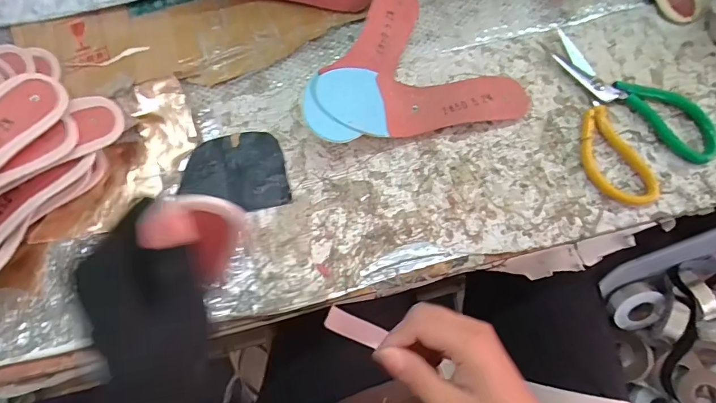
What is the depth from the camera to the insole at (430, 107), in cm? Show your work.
Edges: (304, 98), (525, 113)
Actual size across the line of sight: about 21.1 cm
Size in the image = sqrt((525 - 304)^2 + (113 - 98)^2) = 222 px
Focal length: about 430 px
Depth = focal length * actual size / size in the image = 430 * 21.1 / 222 = 40.9 cm
